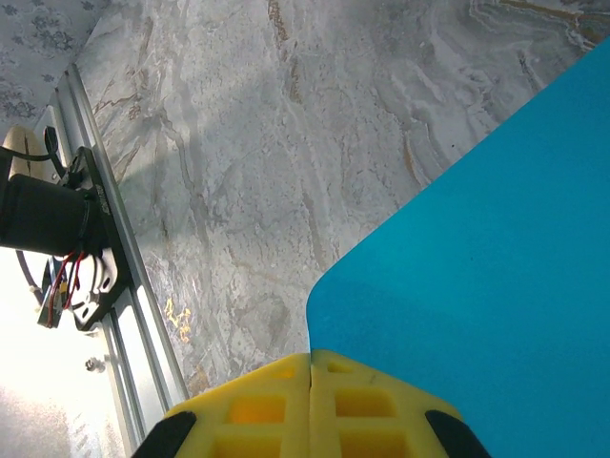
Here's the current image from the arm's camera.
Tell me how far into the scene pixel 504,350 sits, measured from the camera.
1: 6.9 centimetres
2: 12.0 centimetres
2
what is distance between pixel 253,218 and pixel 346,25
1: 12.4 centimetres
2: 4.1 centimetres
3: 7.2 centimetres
1
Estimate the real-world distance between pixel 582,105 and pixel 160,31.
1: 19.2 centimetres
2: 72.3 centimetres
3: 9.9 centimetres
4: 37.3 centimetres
4
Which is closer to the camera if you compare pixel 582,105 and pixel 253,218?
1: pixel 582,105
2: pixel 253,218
1
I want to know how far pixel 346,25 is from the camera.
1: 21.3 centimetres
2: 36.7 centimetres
1
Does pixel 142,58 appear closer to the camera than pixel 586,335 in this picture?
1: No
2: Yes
1
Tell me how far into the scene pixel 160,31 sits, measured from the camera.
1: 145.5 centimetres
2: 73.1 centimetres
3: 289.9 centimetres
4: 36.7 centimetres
4
